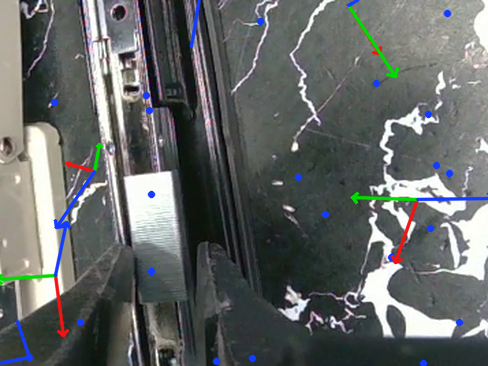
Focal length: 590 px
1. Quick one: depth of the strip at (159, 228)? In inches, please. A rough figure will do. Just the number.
6
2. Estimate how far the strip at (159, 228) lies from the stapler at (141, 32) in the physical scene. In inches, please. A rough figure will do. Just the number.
2
